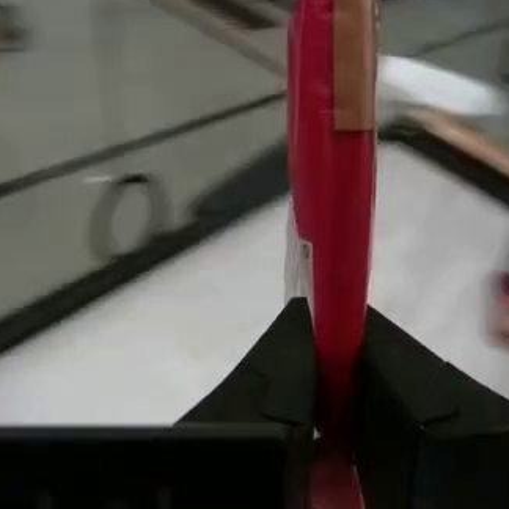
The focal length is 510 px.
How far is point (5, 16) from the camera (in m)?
2.89
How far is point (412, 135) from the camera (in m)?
0.81
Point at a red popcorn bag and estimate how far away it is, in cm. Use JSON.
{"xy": [332, 30], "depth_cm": 7.6}
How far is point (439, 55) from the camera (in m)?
3.60
